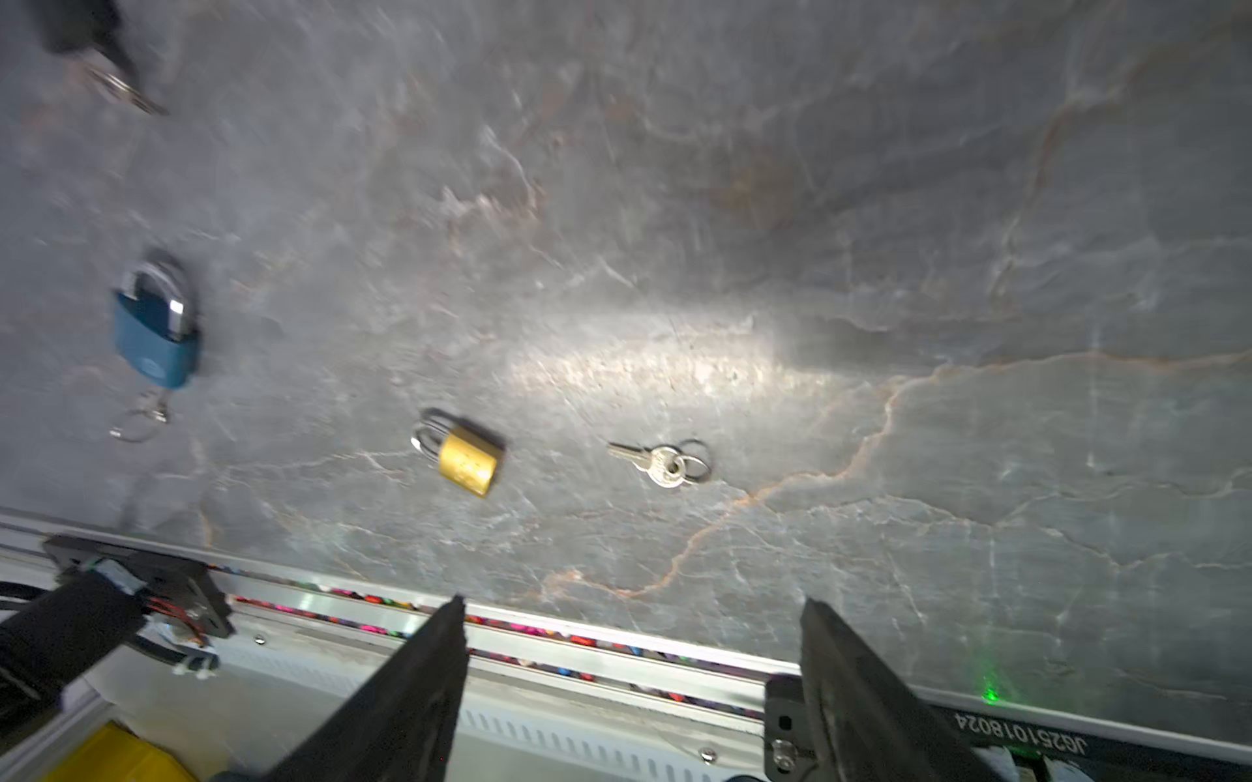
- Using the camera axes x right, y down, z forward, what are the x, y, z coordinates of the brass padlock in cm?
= (-7.3, 3.2, 18.8)
